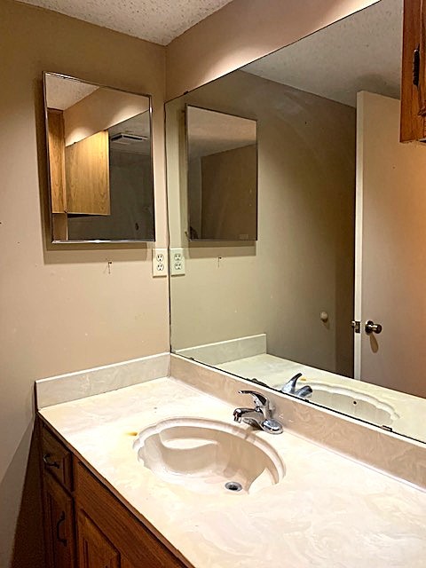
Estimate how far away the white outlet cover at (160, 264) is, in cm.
193.0
